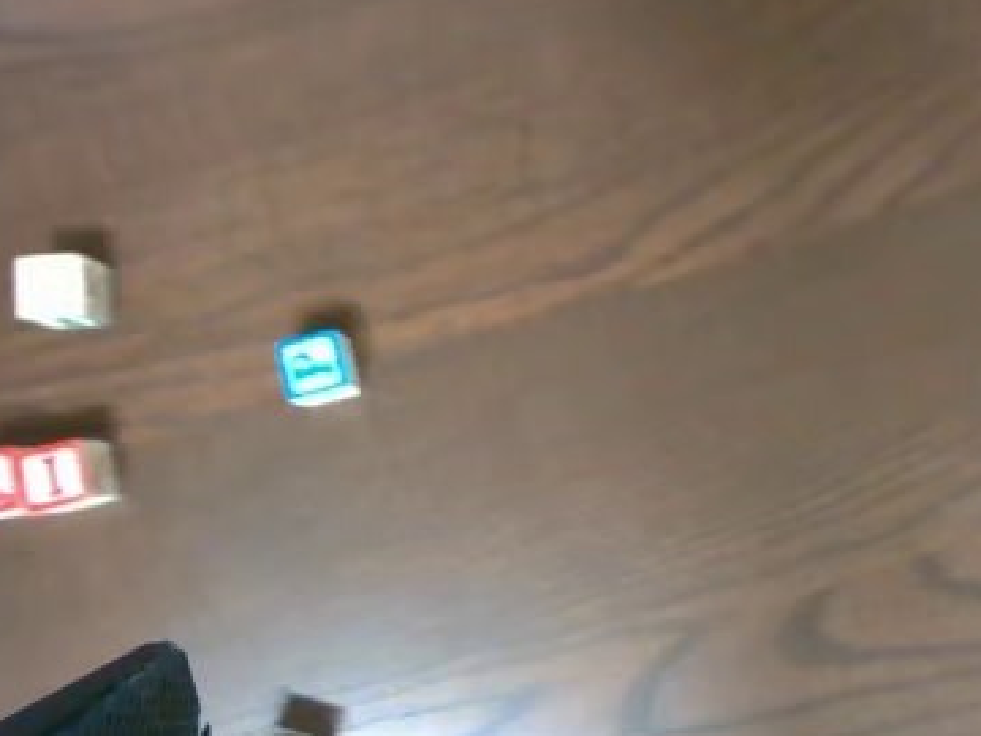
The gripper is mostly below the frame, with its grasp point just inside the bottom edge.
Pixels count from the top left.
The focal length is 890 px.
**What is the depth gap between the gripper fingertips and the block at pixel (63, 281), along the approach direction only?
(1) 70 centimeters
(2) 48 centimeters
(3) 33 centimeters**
3

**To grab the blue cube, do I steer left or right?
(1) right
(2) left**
2

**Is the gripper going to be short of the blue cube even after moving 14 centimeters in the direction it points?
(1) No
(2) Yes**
2

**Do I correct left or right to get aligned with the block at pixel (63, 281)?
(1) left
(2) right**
1

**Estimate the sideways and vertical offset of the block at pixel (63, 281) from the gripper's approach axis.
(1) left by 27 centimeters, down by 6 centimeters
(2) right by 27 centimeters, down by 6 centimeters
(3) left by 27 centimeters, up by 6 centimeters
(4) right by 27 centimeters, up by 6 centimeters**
1

